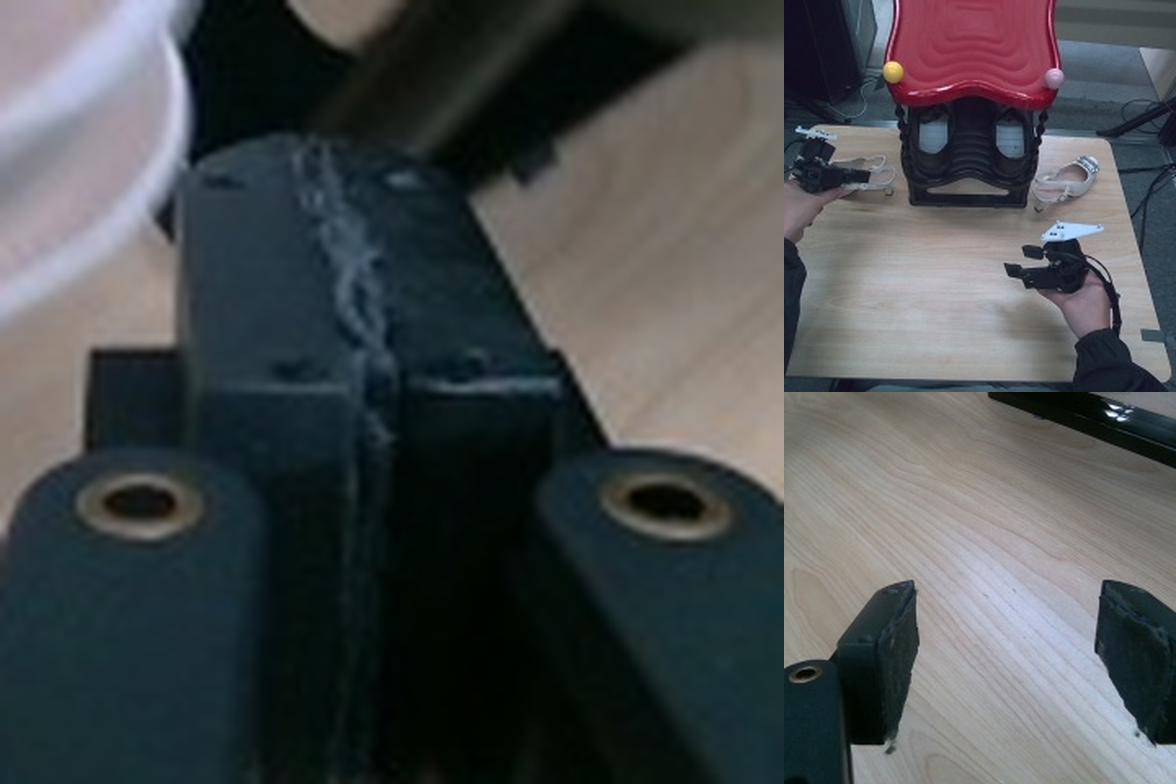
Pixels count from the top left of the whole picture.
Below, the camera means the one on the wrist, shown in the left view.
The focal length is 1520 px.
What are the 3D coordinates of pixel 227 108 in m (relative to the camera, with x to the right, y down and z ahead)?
(-0.026, -0.044, 0.235)

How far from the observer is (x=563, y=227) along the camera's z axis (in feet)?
0.90

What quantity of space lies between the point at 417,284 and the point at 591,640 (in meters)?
0.03

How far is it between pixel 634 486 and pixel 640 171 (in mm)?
215

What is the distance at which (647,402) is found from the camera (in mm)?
269

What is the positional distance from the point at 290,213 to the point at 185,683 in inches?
2.04

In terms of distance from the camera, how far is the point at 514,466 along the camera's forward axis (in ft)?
0.28

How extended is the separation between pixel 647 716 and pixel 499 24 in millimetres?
128

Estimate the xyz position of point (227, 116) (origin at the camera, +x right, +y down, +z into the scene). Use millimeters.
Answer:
(-26, -43, 234)

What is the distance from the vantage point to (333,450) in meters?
0.08

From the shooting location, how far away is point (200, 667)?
0.06 meters

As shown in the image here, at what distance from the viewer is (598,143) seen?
0.939 ft

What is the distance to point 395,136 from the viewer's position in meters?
0.20

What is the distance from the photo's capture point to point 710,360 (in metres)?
0.28

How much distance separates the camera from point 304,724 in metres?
0.09

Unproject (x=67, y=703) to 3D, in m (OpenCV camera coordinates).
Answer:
(-0.013, 0.013, 0.062)
